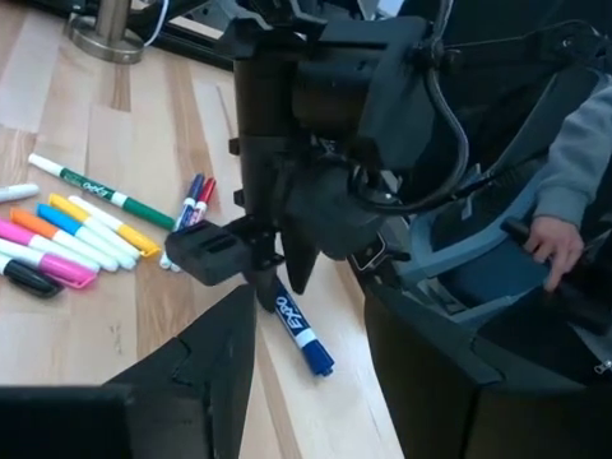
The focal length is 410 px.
Operator: Suppose the blue cap at pixel (51, 214) and a cup placed at the exact middle of the image trade positions. Which way does the cup travel, right or left?
Robot: left
Operator: If your gaze crosses the photo side to side and lands on the green marker at pixel (139, 209) later than the blue-capped white marker at pixel (320, 362), which edge is it heading toward, left or right?
Robot: left
Operator: If this photo were turned upside down, would the blue cap at pixel (51, 214) show up to the right or left of the blue-capped white marker at pixel (320, 362)?
Robot: right
Operator: Viewing the camera frame correctly, on which side of the gripper is the green marker at pixel (139, 209), left or right?
Robot: left
